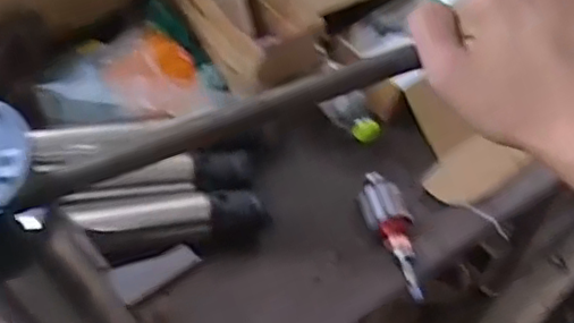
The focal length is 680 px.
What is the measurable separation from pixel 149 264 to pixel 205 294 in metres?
0.202

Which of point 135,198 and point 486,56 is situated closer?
point 486,56

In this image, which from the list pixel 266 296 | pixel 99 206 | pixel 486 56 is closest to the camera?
pixel 486 56

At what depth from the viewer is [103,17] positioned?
96.7cm

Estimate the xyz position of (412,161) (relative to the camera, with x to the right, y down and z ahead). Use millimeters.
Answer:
(172, 0, 951)

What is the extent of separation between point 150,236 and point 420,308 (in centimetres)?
83.2

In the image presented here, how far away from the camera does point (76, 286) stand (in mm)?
374

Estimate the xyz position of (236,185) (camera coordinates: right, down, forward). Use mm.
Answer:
(-64, 30, 856)

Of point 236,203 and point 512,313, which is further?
point 512,313

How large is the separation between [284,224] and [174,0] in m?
0.367

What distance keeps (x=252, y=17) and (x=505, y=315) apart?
44.78 inches

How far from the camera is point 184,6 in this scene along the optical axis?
952mm

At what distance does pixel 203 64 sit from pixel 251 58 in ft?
0.306

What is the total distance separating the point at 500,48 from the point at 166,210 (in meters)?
0.507

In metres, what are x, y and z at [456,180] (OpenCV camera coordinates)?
(0.227, 0.026, 0.930)

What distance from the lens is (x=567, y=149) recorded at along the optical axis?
32.5 cm

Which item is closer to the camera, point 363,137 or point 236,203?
point 236,203

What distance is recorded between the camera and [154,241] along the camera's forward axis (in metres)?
0.774

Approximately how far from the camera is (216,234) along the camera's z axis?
0.785 meters

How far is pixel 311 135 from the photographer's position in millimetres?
944

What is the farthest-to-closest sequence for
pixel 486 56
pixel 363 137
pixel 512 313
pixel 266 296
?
pixel 512 313, pixel 363 137, pixel 266 296, pixel 486 56

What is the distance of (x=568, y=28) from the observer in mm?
343

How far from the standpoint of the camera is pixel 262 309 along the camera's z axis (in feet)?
2.698
